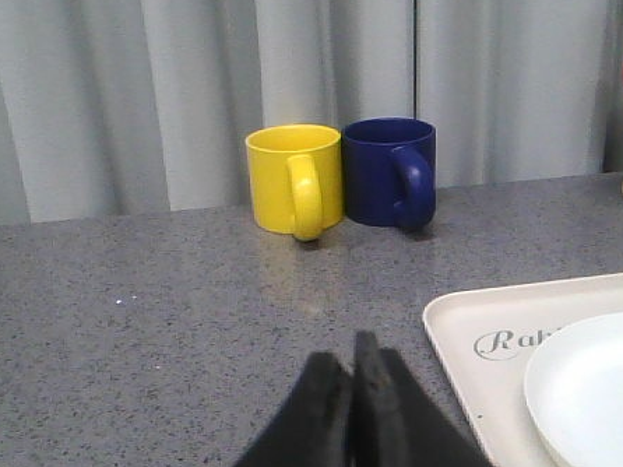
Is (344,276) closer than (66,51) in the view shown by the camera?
Yes

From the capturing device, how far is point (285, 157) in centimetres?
59.8

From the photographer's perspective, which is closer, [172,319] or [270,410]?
[270,410]

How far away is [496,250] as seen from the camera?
57.4 cm

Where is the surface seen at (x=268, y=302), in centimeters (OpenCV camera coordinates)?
(-3.2, 5.2, 51.9)

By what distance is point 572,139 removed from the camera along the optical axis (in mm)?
703

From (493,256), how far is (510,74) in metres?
0.22

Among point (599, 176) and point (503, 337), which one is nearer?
point (503, 337)

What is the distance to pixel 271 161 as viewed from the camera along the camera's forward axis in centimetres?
60.6

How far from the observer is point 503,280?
0.53 metres

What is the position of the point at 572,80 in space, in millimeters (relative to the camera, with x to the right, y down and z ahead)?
(261, -153, 678)

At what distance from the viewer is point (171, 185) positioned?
69.7cm

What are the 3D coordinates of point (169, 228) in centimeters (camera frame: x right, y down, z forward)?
(-13.6, -0.5, 66.7)

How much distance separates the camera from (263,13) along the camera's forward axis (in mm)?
638

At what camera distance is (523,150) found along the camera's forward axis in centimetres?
71.1

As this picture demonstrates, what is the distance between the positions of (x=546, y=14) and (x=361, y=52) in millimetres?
182

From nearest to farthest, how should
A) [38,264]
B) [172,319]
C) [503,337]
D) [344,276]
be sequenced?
[503,337]
[172,319]
[344,276]
[38,264]

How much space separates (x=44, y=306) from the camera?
1.773 ft

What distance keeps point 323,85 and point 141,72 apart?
0.570ft

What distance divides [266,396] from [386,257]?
20.0cm

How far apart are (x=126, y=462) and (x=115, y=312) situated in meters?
0.17

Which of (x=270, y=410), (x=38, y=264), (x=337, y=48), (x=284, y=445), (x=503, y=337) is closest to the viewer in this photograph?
(x=284, y=445)

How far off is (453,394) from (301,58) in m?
0.38
